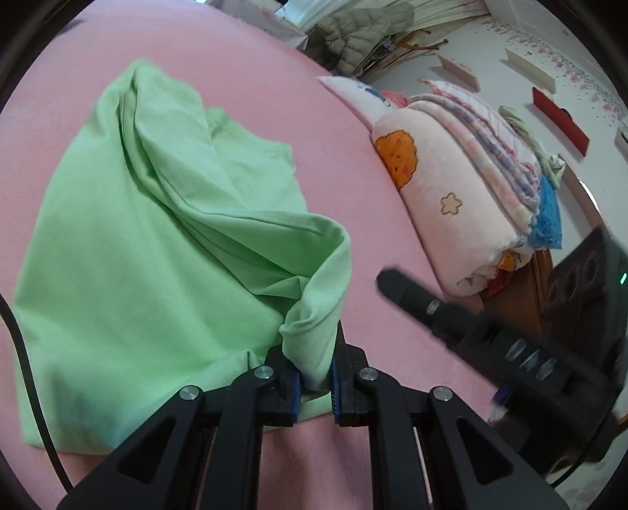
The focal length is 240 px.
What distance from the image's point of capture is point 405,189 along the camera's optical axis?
665mm

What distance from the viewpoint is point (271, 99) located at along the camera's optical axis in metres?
0.348

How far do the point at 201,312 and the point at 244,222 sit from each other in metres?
0.058

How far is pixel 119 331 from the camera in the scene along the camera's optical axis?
9.0 cm

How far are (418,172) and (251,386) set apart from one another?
2.326 feet

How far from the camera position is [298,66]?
0.685 m

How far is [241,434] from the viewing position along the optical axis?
0.051 meters

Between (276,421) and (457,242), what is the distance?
59.7cm

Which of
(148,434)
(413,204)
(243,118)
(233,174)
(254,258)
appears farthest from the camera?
(413,204)

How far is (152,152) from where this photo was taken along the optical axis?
13.2 cm

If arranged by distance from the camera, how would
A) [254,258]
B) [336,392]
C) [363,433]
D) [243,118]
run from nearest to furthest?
[336,392] < [254,258] < [363,433] < [243,118]

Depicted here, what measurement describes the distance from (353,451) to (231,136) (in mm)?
323

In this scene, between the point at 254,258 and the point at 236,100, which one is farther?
the point at 236,100

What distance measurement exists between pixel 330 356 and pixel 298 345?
0.051ft

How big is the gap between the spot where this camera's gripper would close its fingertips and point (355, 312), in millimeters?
120

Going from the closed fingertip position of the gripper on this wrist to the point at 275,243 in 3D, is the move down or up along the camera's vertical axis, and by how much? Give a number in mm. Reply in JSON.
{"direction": "up", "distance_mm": 47}

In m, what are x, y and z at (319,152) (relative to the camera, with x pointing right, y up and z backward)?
(0.012, 0.193, -0.376)

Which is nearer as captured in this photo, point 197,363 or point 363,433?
point 197,363

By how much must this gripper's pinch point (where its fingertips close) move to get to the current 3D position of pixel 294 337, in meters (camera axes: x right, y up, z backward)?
(-0.007, 0.008, 0.042)

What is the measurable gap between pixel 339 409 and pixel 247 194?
0.607 ft

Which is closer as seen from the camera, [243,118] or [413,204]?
[243,118]

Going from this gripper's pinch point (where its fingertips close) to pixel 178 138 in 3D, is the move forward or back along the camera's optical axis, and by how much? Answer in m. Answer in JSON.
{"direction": "forward", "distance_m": 0.024}

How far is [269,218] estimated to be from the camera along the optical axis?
0.125m

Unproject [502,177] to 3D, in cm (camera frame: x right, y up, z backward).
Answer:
(50.1, 23.6, -45.9)

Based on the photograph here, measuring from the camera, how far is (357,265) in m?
0.291

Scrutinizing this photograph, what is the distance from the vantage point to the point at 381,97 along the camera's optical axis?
829mm

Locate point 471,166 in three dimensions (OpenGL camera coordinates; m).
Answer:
(0.447, 0.279, -0.528)
